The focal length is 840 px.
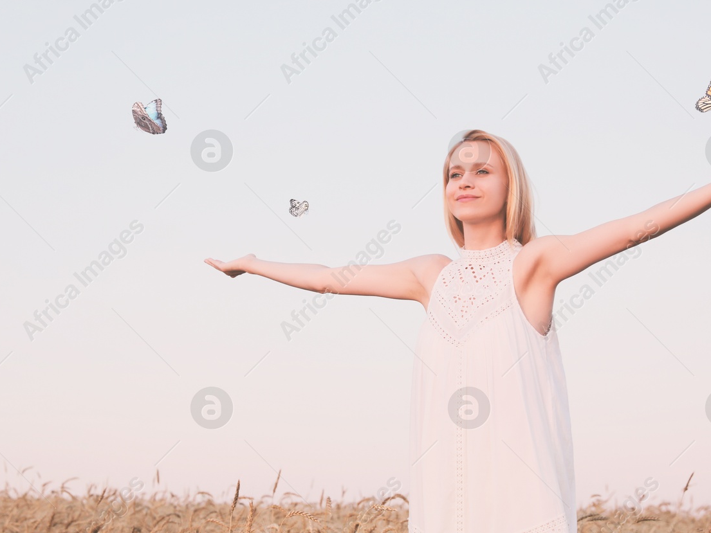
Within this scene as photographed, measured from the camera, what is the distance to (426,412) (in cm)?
414

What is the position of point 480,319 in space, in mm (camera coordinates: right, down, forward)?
(604, 258, 4066)

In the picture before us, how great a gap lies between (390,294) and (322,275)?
0.44 meters

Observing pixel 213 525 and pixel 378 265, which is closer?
pixel 378 265

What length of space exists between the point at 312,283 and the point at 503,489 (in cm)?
167

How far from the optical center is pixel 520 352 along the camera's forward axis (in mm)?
3959

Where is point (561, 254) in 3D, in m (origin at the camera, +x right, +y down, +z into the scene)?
(0.96, -0.05, 3.95)

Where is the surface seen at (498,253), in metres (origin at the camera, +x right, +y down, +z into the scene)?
(0.72, -0.06, 4.26)

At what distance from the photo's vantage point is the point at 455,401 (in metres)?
4.01

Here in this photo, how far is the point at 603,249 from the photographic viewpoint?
3.82 meters

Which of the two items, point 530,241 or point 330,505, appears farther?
point 330,505

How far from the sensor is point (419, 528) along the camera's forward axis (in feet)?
13.6

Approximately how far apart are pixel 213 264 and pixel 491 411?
2091 mm

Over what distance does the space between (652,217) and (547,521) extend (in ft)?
4.63

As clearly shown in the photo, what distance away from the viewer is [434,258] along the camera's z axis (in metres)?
4.56

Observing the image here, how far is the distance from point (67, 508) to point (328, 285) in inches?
162

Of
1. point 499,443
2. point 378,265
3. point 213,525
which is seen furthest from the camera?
point 213,525

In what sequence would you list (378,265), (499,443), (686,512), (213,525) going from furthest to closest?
(686,512), (213,525), (378,265), (499,443)

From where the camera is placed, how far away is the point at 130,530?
5994 mm

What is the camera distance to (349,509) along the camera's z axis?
8151mm

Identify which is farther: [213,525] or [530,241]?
[213,525]

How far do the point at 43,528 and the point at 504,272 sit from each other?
4.22m

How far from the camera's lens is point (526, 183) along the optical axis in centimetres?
438
